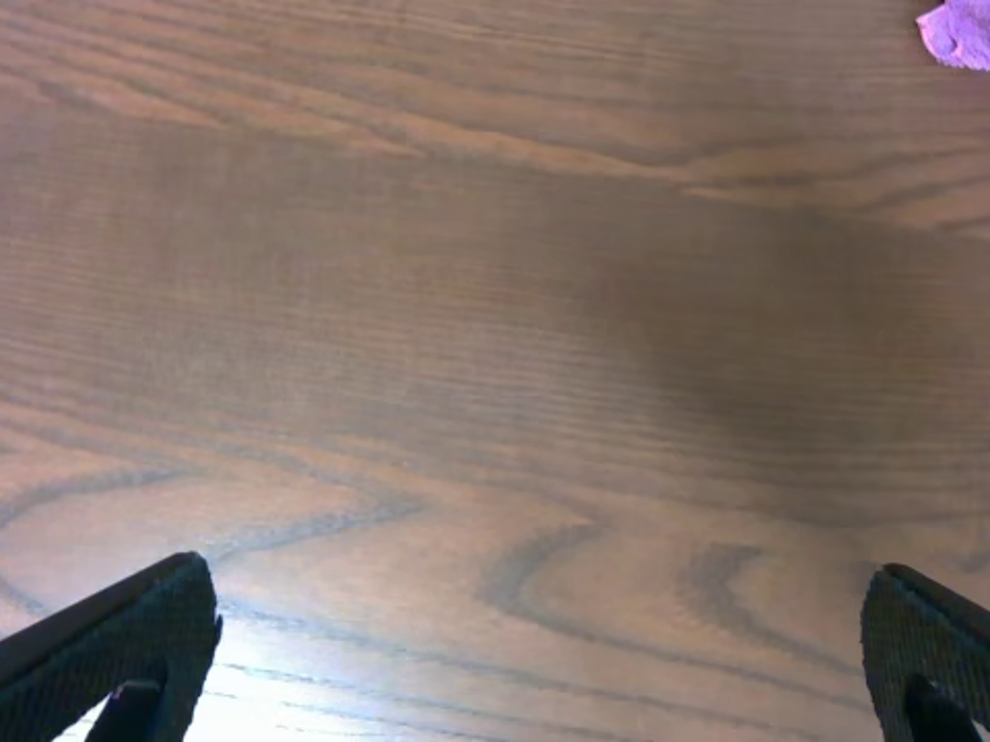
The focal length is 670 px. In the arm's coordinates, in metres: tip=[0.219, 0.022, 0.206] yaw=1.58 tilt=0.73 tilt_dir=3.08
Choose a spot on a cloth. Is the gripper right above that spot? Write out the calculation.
Cloth: at (980, 31)
Spot straight below the gripper: (504, 584)
Error right in the image ≈ 0.267 m
Error up in the image ≈ 0.301 m
Image right, in the arm's axes = (cos(yaw), sin(yaw)) = (cos(1.58), sin(1.58)) = (-0.009, 1.000)
Image up, in the arm's axes = (-sin(yaw), cos(yaw)) = (-1.000, -0.009)
Move = error right × image right + error up × image up = 0.267 × (-0.009, 1.000) + 0.301 × (-1.000, -0.009) = (-0.303, 0.264) m
Goal = tip + move = (0.219, 0.022) + (-0.303, 0.264) = (-0.084, 0.286) m
Distance to move = √((-0.303)² + 0.264²) = 0.402 m
Lined up (within 0.02 m)? 0.402 ≥ 0.02, so no
